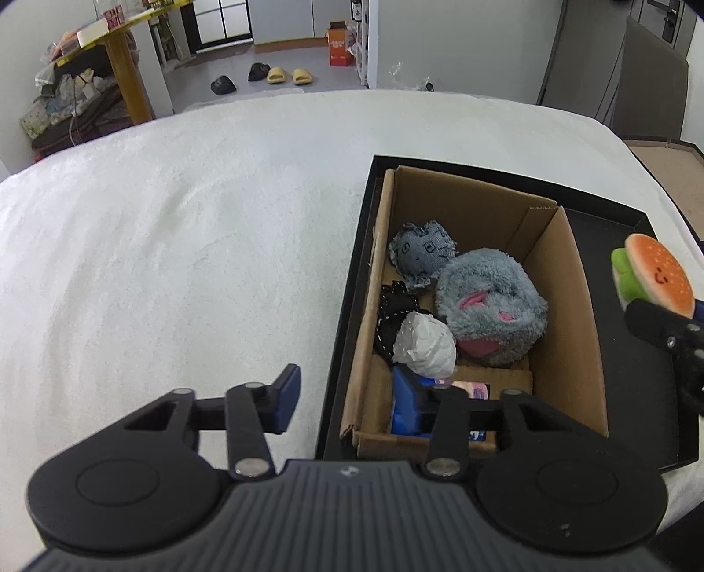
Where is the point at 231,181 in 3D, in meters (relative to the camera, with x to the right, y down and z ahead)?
(-0.153, -0.147, 0.391)

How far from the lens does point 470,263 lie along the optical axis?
22.2 centimetres

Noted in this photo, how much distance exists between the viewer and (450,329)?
0.717 feet

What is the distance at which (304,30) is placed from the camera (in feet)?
5.849

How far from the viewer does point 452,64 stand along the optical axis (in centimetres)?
115.6

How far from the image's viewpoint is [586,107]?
3.095 ft

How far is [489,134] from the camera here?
45.1cm

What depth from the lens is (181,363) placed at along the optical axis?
256 mm

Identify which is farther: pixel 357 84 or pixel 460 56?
pixel 357 84

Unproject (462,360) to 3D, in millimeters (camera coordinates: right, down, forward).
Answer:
(90, 52, 243)

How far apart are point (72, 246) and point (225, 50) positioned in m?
2.639

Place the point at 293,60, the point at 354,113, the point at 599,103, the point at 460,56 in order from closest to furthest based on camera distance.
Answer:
the point at 354,113, the point at 599,103, the point at 460,56, the point at 293,60

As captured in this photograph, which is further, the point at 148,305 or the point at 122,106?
the point at 122,106

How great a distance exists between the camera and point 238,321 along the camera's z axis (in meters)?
0.278

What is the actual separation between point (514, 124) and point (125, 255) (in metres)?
0.642

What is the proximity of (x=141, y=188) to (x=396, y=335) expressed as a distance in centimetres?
42.5

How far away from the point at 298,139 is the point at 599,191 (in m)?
0.473

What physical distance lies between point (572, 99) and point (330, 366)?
1588 mm

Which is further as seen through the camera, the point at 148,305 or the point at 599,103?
the point at 599,103

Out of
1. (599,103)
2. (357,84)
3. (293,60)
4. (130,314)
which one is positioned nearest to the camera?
(130,314)

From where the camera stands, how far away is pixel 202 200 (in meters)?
0.374

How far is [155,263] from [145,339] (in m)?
0.097

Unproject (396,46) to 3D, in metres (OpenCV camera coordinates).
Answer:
(0.203, -1.057, 1.094)
